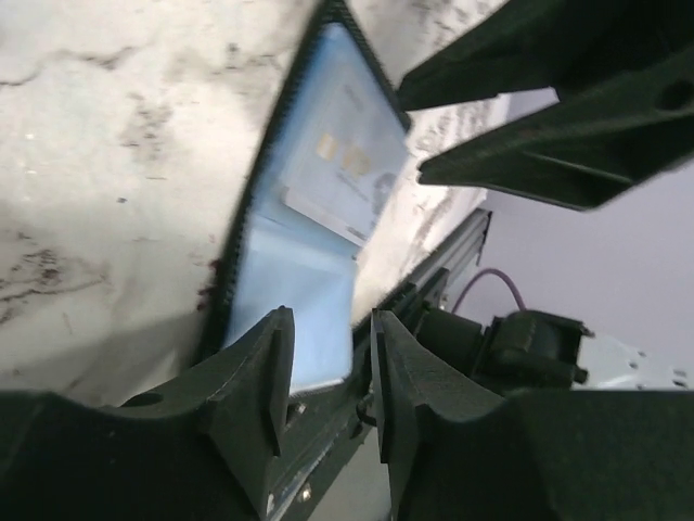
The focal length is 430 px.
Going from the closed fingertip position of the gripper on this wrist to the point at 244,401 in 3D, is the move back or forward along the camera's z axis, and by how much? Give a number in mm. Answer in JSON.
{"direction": "back", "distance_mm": 58}

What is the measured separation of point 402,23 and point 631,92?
0.408 ft

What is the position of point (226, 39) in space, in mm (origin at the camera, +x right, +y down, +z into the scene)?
(-35, -64, 119)

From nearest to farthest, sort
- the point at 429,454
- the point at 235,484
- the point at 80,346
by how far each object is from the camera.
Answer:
the point at 429,454, the point at 235,484, the point at 80,346

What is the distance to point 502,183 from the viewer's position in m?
0.171

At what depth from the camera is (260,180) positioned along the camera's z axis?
14.7cm

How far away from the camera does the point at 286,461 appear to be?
258mm

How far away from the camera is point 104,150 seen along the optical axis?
0.321 ft

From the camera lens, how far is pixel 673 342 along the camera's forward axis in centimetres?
57.9

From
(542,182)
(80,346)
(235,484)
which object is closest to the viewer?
(235,484)

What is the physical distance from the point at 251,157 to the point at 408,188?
17.1 centimetres

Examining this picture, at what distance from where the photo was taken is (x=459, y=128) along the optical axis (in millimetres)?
367

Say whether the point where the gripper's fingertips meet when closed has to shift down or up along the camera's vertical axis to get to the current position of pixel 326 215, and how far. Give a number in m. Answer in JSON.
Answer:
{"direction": "up", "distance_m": 0.040}

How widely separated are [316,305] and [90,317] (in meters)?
0.098

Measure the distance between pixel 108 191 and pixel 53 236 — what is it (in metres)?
0.016

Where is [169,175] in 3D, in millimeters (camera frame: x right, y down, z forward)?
(-50, -25, 116)

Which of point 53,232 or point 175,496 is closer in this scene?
point 175,496

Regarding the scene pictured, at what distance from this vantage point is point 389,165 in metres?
0.213

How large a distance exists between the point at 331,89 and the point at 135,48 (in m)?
0.071

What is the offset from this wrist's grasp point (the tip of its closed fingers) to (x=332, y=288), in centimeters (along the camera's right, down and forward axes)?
(-0.2, -0.8, 5.1)

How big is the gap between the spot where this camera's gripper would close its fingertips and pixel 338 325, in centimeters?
6.4

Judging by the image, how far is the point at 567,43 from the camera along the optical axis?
16.7 centimetres

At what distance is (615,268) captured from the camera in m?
0.586

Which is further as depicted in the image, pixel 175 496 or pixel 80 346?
pixel 80 346

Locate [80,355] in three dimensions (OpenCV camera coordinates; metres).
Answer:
(-0.070, 0.023, 0.109)

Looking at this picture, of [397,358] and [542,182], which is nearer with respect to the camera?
[397,358]

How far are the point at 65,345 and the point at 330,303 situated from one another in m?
0.115
